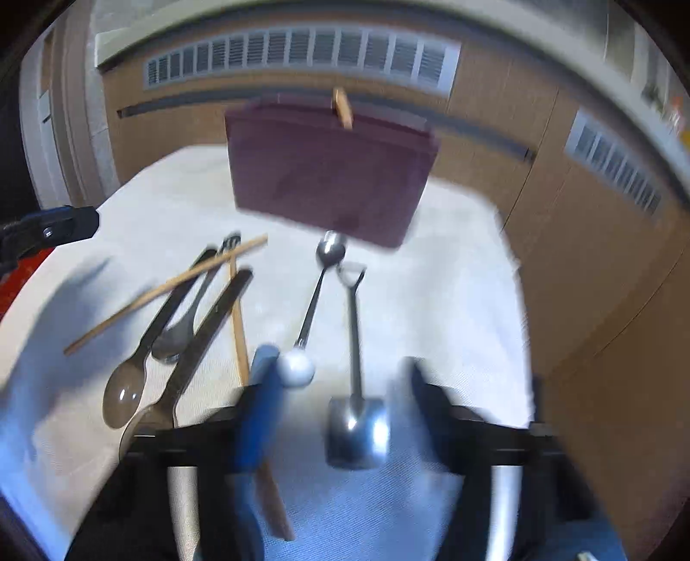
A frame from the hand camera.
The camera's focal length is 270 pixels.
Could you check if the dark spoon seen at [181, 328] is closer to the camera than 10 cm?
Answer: no
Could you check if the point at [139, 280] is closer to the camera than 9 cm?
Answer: no
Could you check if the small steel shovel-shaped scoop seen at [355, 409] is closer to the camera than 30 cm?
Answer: yes
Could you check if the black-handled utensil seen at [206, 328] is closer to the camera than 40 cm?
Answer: yes
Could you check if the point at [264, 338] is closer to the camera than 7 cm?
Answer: no
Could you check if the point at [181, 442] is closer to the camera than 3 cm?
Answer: no
